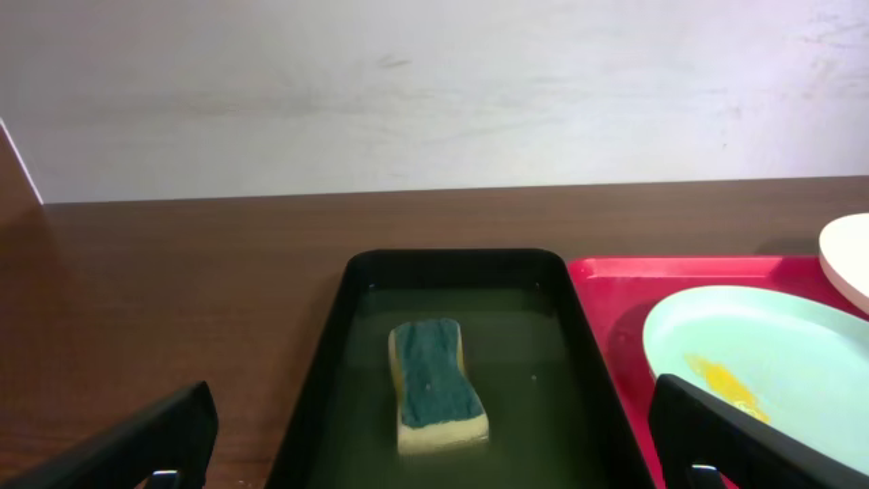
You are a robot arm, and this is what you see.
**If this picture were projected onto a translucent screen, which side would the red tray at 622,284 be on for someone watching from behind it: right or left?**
Left.

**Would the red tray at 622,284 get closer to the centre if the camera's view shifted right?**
Yes.

